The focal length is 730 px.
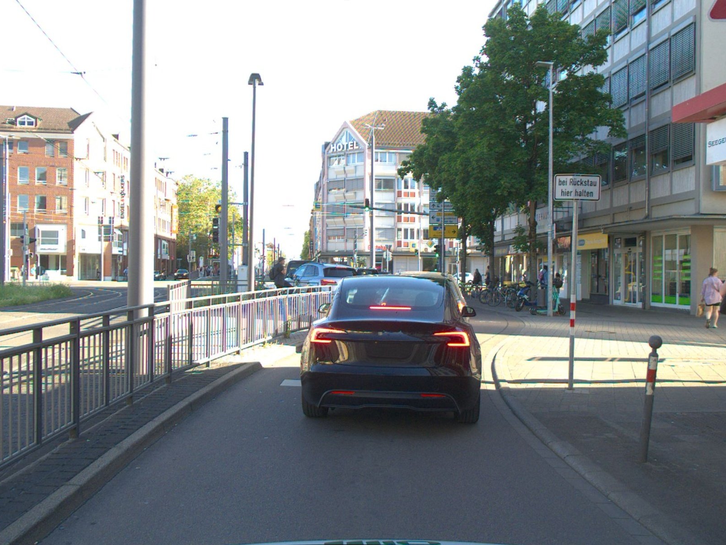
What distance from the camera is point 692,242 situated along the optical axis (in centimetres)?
2612

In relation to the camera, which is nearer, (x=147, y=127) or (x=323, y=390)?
(x=323, y=390)

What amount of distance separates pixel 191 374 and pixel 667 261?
2331cm

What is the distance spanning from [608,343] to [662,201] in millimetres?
14823

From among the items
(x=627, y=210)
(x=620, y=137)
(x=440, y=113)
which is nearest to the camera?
(x=620, y=137)

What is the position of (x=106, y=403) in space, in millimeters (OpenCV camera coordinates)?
(-2337, 1143, 6634)

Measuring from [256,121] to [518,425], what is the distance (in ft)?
24.7

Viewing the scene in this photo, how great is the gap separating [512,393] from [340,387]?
3.14 m

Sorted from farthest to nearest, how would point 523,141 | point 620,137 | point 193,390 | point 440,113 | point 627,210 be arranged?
point 440,113, point 627,210, point 523,141, point 620,137, point 193,390

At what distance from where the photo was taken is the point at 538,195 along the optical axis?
27.6 meters

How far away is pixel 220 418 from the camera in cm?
737

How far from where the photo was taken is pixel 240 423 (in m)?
7.25

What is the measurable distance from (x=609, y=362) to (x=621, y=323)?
1049cm

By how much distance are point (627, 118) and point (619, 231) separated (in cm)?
494

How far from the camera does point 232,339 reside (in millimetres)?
11089

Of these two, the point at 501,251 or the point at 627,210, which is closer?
the point at 627,210

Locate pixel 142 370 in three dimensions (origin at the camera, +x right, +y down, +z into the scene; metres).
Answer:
(-2.34, 0.99, 7.71)

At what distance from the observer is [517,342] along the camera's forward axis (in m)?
15.5

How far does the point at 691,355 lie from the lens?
13.7 m

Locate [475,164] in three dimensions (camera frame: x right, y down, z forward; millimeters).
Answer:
(4243, -3884, 27850)

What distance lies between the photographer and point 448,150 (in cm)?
3481

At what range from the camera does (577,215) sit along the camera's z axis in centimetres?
3740

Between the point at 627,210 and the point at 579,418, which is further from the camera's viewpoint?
the point at 627,210
